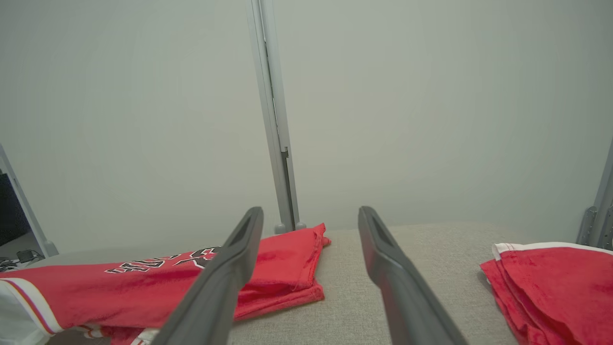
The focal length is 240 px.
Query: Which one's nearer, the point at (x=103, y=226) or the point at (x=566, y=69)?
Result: the point at (x=566, y=69)
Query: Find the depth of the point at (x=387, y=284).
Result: 7.4 cm
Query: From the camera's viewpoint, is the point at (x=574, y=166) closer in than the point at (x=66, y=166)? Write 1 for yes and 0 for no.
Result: 1
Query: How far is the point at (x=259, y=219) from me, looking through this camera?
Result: 9.8 cm
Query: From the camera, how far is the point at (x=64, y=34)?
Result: 66.6 cm
